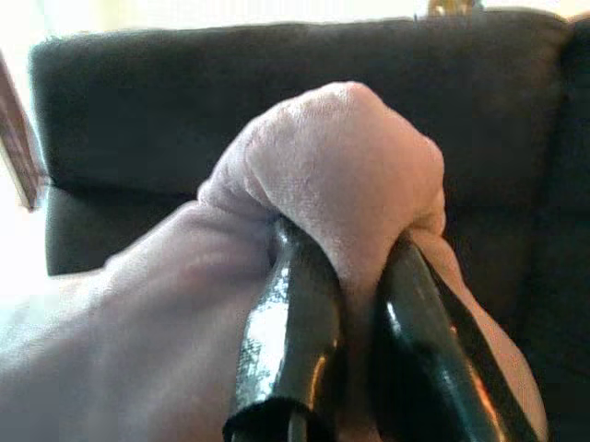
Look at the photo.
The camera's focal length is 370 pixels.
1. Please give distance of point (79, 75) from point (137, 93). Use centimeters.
Around 9.4 cm.
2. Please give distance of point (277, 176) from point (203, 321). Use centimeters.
Around 4.0 cm.
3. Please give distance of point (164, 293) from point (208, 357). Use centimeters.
Around 2.2 cm.
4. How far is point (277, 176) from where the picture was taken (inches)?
Close to 3.1 in.
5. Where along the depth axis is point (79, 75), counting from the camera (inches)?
Roughly 18.7 in from the viewpoint.
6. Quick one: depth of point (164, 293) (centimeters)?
Around 9.3 cm.
